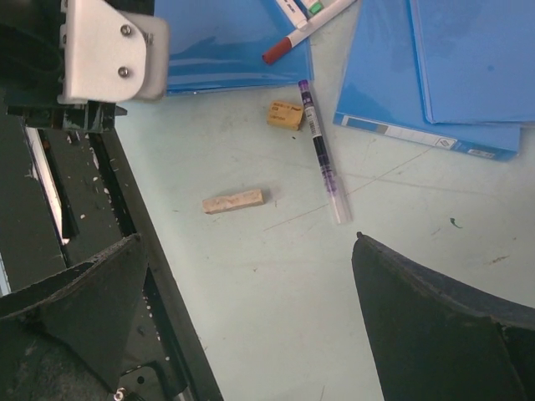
**To nudge the blue folder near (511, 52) with the gripper, which way should the gripper head, right or left, from the camera's view?**
Right.

**To tow the blue folder closer to the centre of the photo, which side of it should the rope be tied to, left or right?**
Left.

